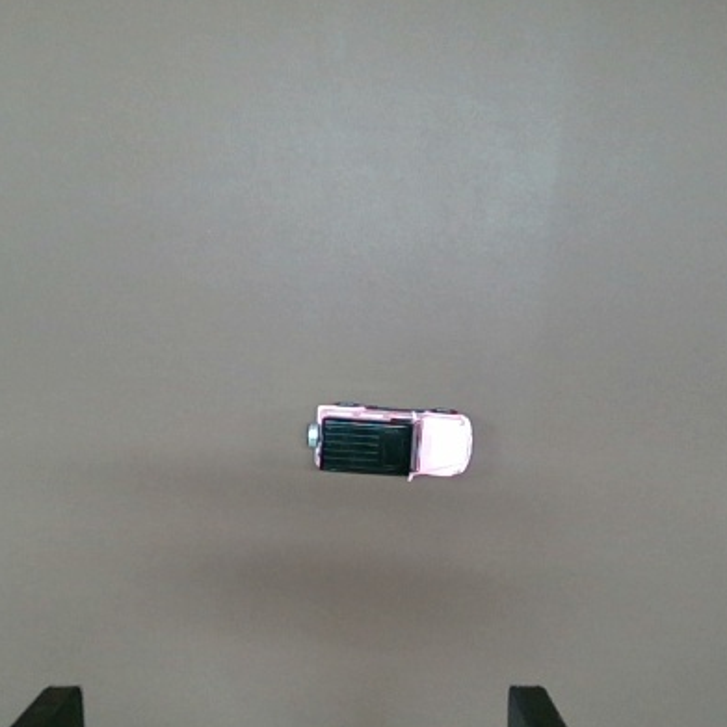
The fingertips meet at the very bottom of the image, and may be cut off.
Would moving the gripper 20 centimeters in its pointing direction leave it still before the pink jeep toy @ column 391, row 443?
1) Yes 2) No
1)
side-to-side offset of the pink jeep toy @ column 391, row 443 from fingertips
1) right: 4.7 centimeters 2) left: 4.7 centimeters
1)
